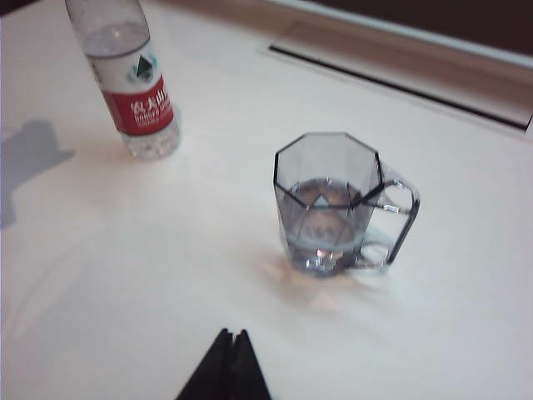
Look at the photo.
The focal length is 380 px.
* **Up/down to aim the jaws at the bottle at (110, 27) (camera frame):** Up
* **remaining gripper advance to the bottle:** 11.7 inches
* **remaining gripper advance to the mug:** 8.8 inches
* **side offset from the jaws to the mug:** Right 2.2 inches
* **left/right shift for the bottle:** Left 5.5 inches
